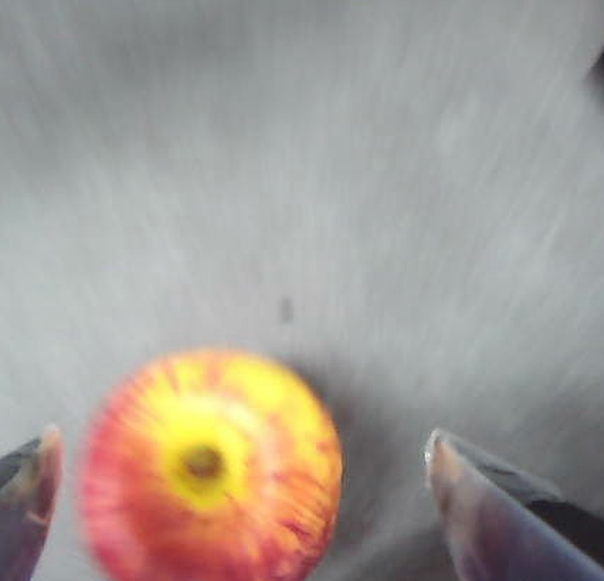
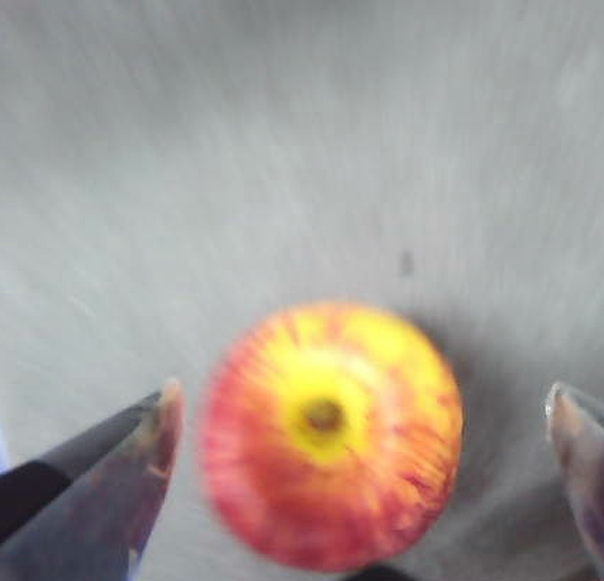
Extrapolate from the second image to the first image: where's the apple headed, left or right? left
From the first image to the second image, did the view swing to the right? no
